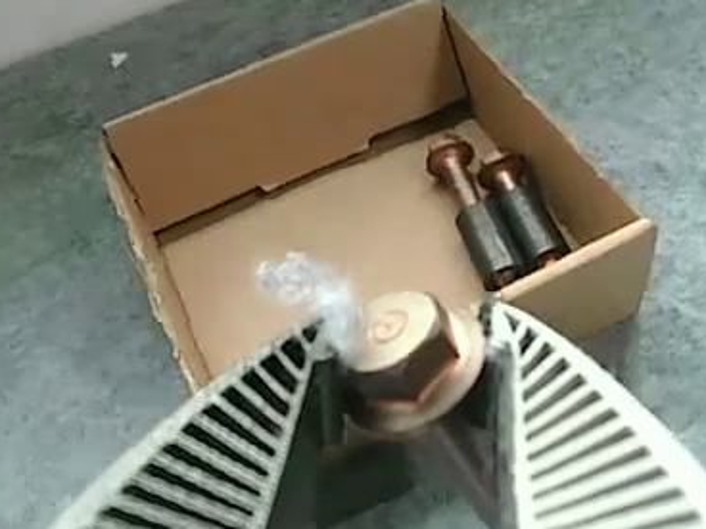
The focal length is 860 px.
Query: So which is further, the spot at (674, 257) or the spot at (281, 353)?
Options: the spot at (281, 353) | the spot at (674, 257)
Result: the spot at (674, 257)
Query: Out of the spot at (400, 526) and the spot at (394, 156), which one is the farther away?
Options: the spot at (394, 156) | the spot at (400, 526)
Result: the spot at (394, 156)
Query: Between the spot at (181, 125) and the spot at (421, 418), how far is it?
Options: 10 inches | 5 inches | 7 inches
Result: 10 inches
